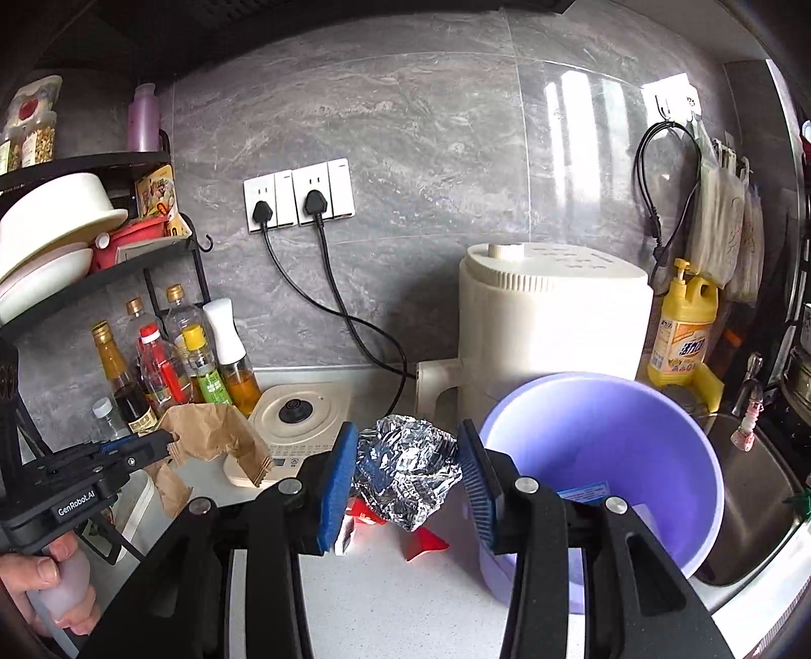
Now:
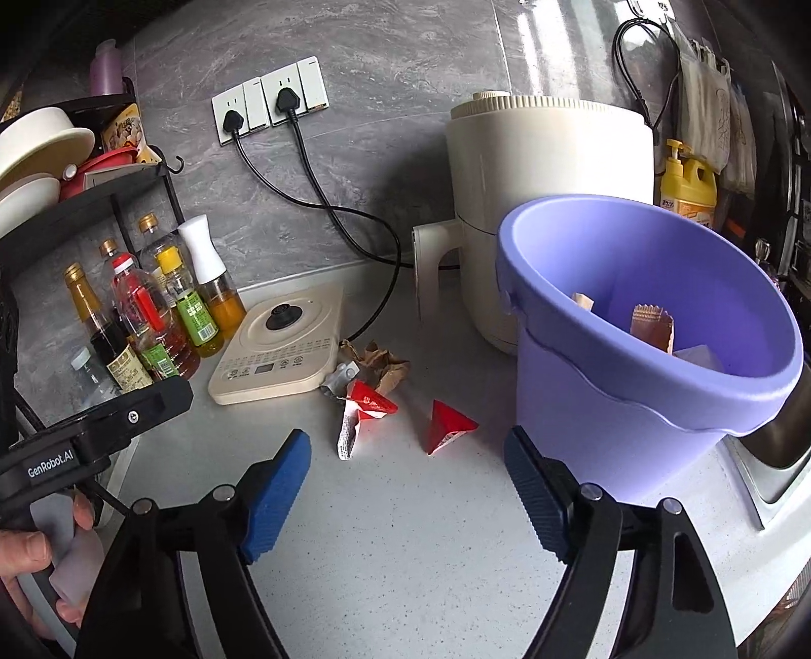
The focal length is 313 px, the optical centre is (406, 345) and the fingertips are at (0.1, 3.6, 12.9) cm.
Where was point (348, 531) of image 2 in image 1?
[337, 609]
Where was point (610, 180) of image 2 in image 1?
[599, 351]
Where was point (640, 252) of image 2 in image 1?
[609, 426]
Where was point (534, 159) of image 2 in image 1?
[532, 339]
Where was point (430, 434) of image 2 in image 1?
[411, 547]
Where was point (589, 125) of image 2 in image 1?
[589, 304]
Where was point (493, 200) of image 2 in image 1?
[490, 365]
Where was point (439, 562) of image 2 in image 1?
[403, 641]
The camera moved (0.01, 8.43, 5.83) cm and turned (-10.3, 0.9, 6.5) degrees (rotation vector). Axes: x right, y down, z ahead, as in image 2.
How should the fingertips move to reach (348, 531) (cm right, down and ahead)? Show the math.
Same point in image 1: (337, 609)
Lens distortion: too large to triangulate
Depth ≈ 21.2 cm
Right of the camera ≈ -4.5 cm
Down from the camera ≈ 14.6 cm
From the fingertips = (right, down, depth) − fingertips = (-4.5, 14.6, 21.2) − (0.1, 3.6, 12.9) = (-4.6, 11.0, 8.3) cm
Would the fingertips close on that exact spot? no
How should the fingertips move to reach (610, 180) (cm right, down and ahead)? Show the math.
Same point in image 1: (599, 351)
Lens distortion: too large to triangulate
Depth ≈ 20.2 cm
Right of the camera ≈ 17.9 cm
Down from the camera ≈ -14.6 cm
From the fingertips = (right, down, depth) − fingertips = (17.9, -14.6, 20.2) − (0.1, 3.6, 12.9) = (17.8, -18.2, 7.3) cm
Would the fingertips close on that exact spot? no
